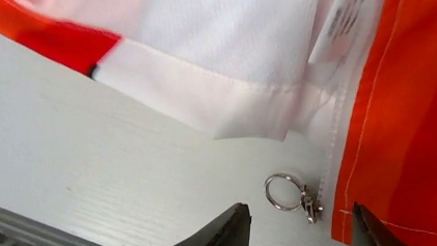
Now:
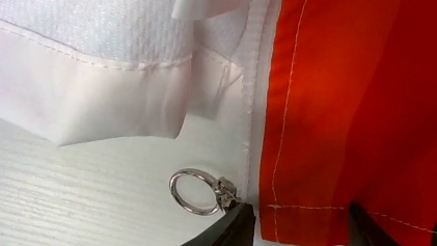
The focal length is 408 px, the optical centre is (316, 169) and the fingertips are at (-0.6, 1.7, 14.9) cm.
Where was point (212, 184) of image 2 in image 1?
[300, 186]
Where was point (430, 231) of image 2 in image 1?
out of view
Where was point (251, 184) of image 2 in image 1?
[329, 190]
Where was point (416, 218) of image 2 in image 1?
out of view
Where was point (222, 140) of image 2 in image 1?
[310, 152]
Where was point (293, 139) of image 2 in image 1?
[365, 157]
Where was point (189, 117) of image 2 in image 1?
[289, 131]
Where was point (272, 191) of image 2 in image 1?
[344, 198]
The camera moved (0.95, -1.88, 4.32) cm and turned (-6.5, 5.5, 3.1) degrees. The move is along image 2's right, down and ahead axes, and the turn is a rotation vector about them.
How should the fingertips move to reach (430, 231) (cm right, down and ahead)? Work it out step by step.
Match in image 1: out of view, so can't triangulate
Estimated depth ~ 14.5 cm
Right of the camera = (x - centre x) * depth / focal length = (430 - 316) * 14.5 / 408 = 4.1 cm
Down from the camera = (y - centre y) * depth / focal length = (231 - 169) * 14.5 / 408 = 2.2 cm
From the fingertips = (right, down, depth) - fingertips = (4.1, 2.2, 14.5) - (-0.6, 1.7, 14.9) = (4.7, 0.5, -0.4) cm
Would the fingertips close on that exact spot? maybe
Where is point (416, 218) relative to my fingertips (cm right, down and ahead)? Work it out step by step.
Match in image 1: out of view, so can't triangulate
Estimated depth ~ 14.3 cm
Right of the camera = (x - centre x) * depth / focal length = (416 - 316) * 14.3 / 408 = 3.5 cm
Down from the camera = (y - centre y) * depth / focal length = (218 - 169) * 14.3 / 408 = 1.7 cm
From the fingertips = (right, down, depth) - fingertips = (3.5, 1.7, 14.3) - (-0.6, 1.7, 14.9) = (4.1, 0.0, -0.6) cm
Would the fingertips close on that exact spot? maybe
